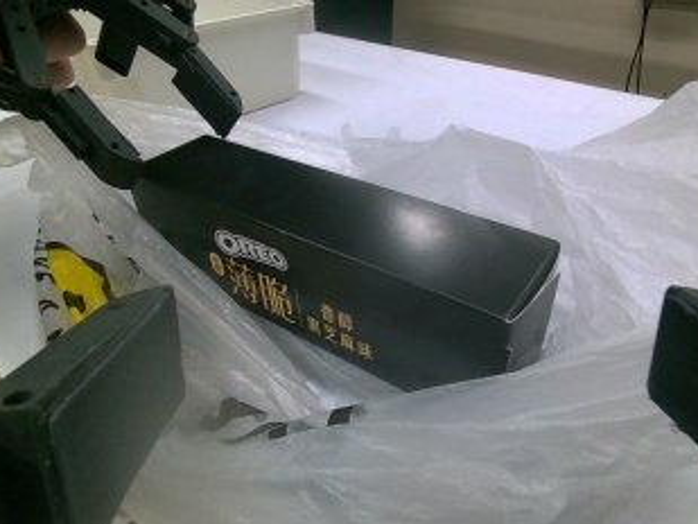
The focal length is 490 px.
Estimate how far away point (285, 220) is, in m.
0.183
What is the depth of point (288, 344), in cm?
20.5
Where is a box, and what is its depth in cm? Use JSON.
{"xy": [412, 285], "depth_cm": 15.6}
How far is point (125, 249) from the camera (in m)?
0.220
